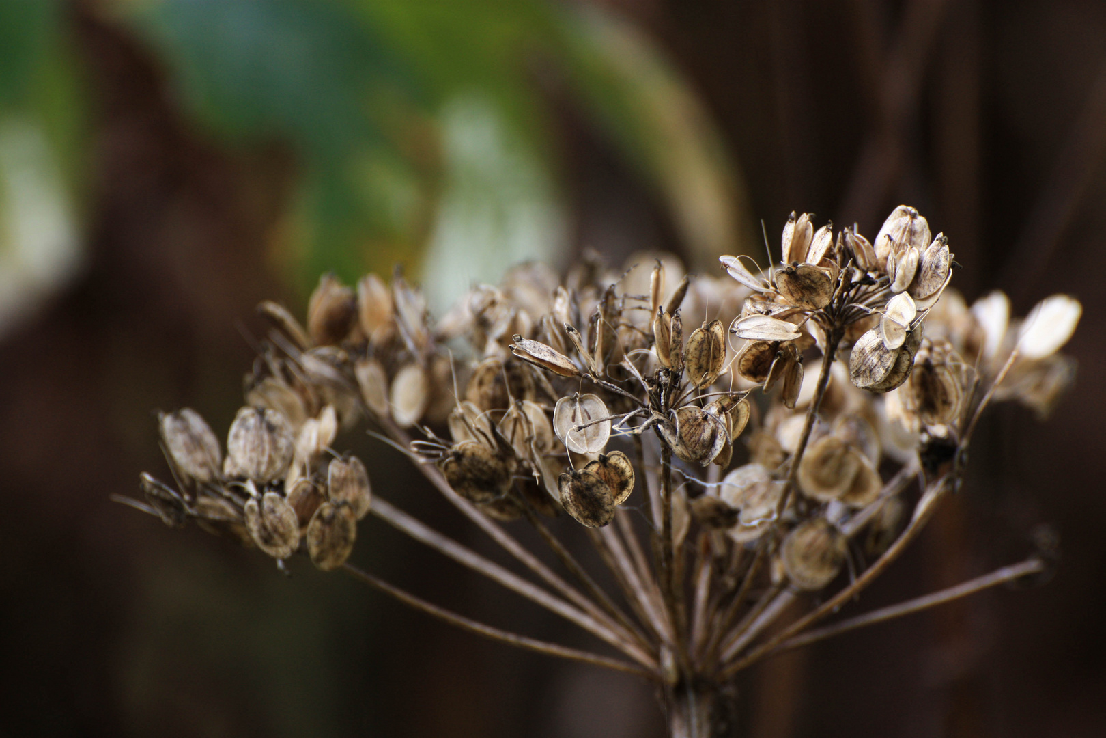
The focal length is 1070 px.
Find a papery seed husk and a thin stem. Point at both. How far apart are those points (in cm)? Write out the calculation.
Papery seed husk: pixel (258, 445), depth ≈ 13.5 cm
Thin stem: pixel (497, 632), depth ≈ 13.5 cm
Offset in the image plane ≈ 3.8 cm
Depth offset = 13.5 − 13.5 = 0.0 cm
Total distance = √(offset in the image plane² + depth offset²) = √(3.8² + 0.0²) = 3.8 cm
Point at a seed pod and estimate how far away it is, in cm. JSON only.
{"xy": [881, 361], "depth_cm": 11.4}
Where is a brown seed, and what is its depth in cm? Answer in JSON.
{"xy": [813, 555], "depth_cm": 13.4}
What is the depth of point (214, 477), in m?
0.139
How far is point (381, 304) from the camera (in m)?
0.159
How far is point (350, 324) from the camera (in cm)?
15.7
